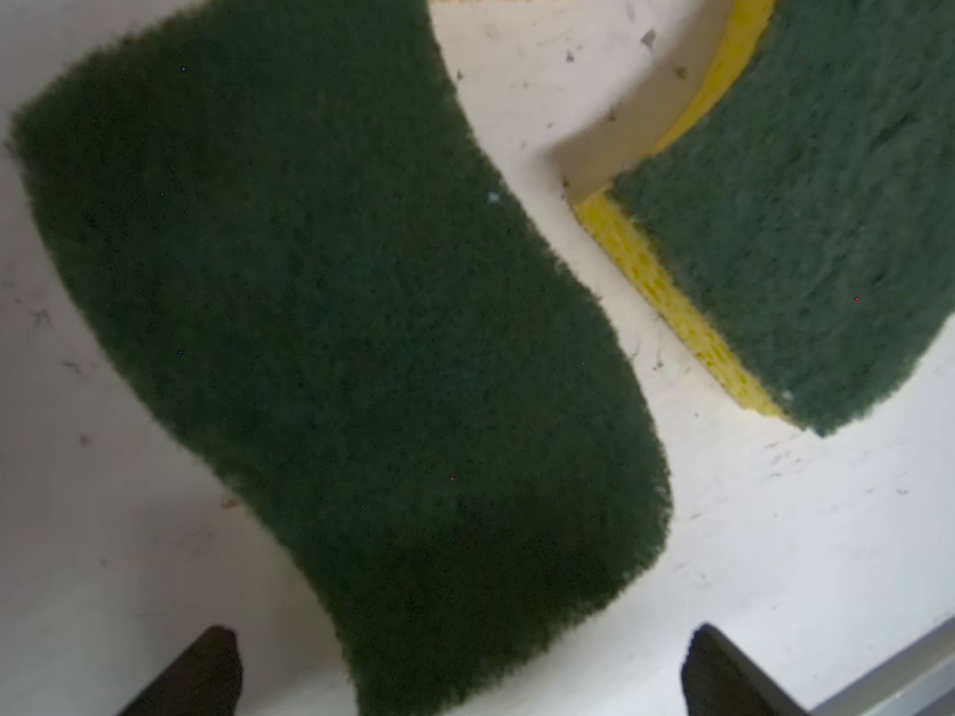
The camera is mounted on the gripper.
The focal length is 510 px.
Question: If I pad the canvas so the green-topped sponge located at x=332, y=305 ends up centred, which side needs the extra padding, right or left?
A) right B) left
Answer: B)

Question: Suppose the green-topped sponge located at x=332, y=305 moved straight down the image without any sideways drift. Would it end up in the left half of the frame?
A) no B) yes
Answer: B)

